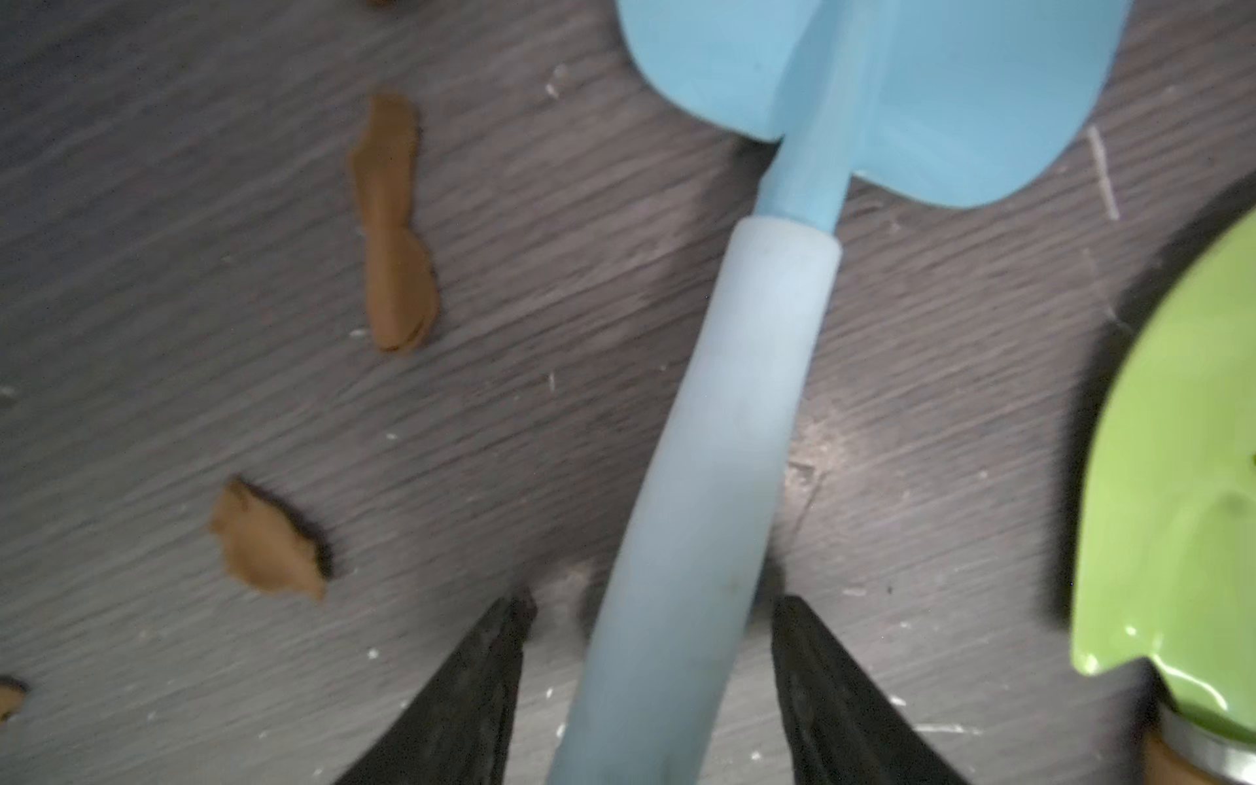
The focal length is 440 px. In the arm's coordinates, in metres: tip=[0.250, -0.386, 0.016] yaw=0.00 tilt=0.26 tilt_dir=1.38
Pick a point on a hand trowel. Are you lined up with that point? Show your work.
Hand trowel: at (935, 99)
Going straight down, the gripper lands at: (640, 626)
Gap right in the picture ≈ 0.046 m
Gap up in the picture ≈ 0.095 m
Picture right, in the arm's axes = (cos(yaw), sin(yaw)) = (cos(0.00), sin(0.00)) = (1.000, 0.000)
Picture up, in the arm's axes = (-sin(yaw), cos(yaw)) = (0.000, 1.000)
Move = gap right × picture right + gap up × picture up = 0.046 × (1.000, 0.000) + 0.095 × (0.000, 1.000) = (0.046, 0.095) m
New position = tip + move = (0.250, -0.386) + (0.046, 0.095) = (0.296, -0.291) m
Distance to move = √(0.046² + 0.095²) = 0.106 m
Lined up (within 0.02 m)? 0.106 ≥ 0.02, so no
